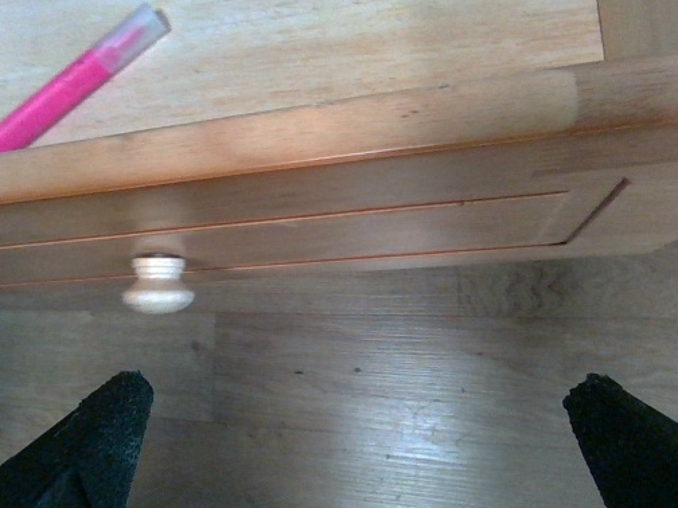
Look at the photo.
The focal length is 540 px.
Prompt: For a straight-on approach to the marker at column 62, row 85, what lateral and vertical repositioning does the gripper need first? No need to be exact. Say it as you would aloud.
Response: one hundred twenty-four millimetres left, eighteen millimetres up

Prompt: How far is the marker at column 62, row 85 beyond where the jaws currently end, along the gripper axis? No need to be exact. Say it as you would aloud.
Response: one hundred eighty-nine millimetres

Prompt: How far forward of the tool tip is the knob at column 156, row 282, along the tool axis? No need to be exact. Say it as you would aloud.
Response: ninety-one millimetres

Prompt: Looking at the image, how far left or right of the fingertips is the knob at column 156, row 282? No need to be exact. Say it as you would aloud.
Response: sixty-two millimetres left

